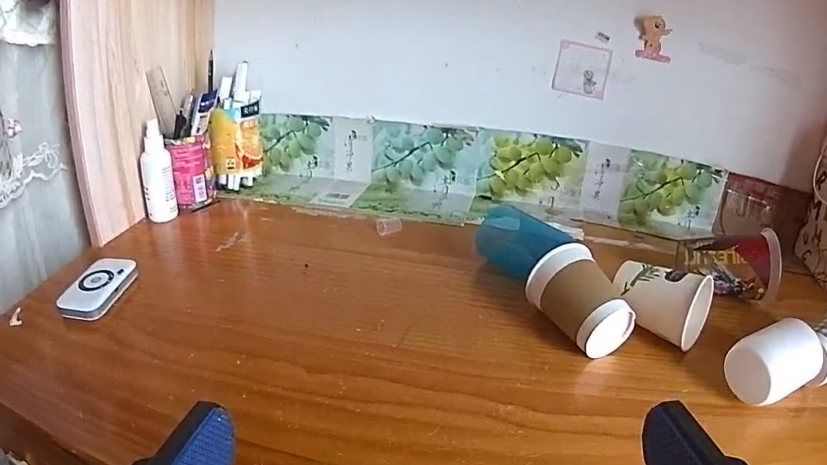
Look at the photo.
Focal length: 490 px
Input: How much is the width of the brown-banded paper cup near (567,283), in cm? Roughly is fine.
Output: 6 centimetres
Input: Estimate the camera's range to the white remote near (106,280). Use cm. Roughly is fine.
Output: 41 centimetres
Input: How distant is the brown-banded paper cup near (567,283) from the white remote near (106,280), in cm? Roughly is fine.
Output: 44 centimetres
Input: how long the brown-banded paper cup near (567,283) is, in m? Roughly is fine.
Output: 0.10 metres
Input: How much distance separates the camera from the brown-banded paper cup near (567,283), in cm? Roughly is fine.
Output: 40 centimetres
